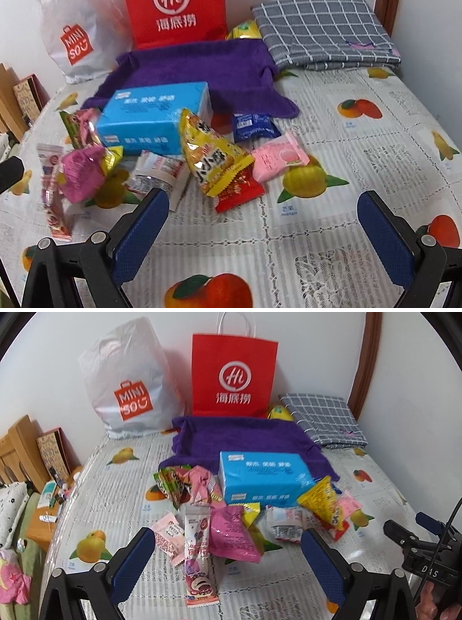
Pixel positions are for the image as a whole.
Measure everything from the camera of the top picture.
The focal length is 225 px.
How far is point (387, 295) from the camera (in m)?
0.147
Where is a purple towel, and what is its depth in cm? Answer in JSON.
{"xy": [200, 71], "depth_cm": 43.7}
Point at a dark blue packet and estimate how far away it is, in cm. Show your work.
Location: (253, 126)
Endpoints: (232, 129), (275, 125)
Size in pixels = √((275 - 232)² + (129 - 125)²) = 43 px
Real size ≈ 5.8 cm
Depth = focal length · real size / size in pixels = 225 · 5.8 / 43 = 30.3 cm
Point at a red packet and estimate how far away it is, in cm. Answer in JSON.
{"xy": [238, 190], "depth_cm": 23.0}
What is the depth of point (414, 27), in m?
0.472
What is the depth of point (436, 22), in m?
0.389
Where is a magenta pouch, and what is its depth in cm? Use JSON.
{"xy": [81, 176], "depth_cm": 18.9}
